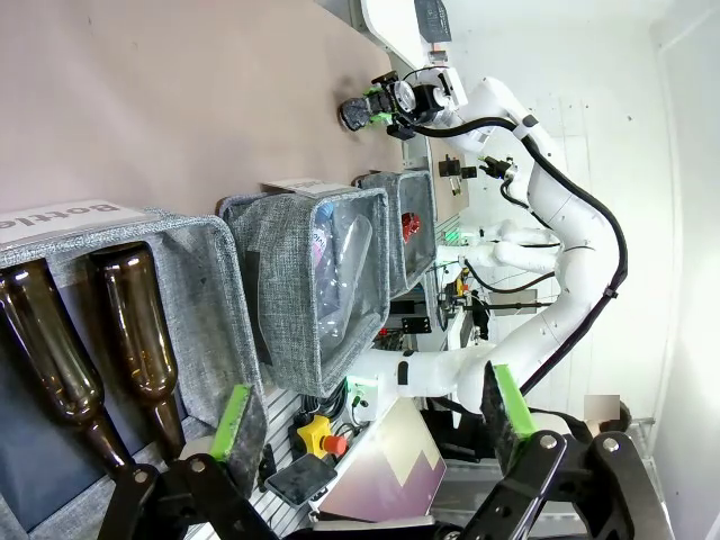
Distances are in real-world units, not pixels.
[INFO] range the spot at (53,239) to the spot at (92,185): 4.9 in
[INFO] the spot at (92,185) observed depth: 10.9 in
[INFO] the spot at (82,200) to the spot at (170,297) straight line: 4.8 in
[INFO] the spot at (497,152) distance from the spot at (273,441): 126.1 in
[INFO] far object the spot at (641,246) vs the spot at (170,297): The spot at (641,246)
